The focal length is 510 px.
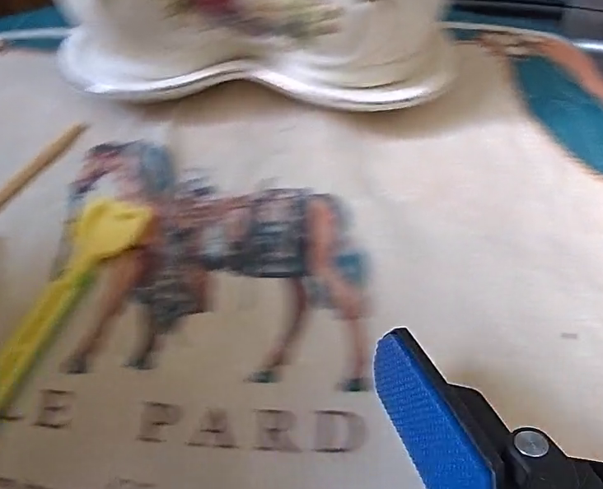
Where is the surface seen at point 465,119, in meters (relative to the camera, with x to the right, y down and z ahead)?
(0.076, -0.054, 0.218)

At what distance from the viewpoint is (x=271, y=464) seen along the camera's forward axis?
0.132 meters

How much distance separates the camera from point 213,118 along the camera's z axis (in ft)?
0.706

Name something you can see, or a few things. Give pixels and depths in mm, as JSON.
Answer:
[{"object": "chopstick", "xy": [29, 174], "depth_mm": 193}, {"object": "yellow spoon", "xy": [62, 292], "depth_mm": 154}]

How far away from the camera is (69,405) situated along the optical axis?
0.137 meters

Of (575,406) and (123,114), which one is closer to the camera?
(575,406)

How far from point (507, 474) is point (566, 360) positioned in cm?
9.1

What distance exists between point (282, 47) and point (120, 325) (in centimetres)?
12.2

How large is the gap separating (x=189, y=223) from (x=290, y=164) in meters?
0.048

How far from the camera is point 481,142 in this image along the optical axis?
20.9 cm

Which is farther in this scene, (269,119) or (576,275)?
(269,119)

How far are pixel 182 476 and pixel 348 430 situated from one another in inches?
1.89

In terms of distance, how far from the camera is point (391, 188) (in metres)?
0.194

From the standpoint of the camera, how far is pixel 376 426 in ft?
0.457

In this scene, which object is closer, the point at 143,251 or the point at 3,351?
the point at 3,351

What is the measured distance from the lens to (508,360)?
0.151 meters

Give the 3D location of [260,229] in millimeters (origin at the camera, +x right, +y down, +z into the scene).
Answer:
(-15, -5, 181)

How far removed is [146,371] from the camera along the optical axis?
0.146m
